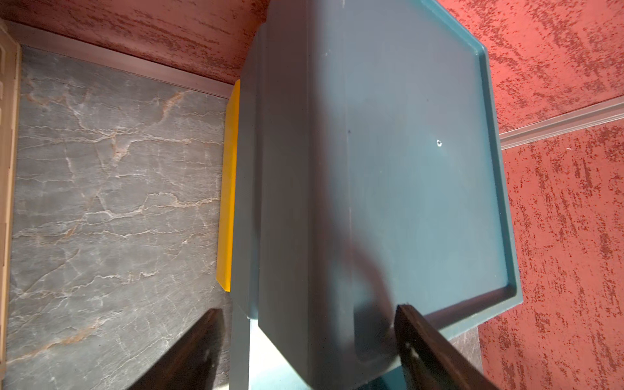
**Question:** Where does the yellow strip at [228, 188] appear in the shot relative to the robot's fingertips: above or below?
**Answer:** above

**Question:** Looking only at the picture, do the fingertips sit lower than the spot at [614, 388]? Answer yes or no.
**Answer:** no

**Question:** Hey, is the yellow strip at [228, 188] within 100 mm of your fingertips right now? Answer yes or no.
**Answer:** no

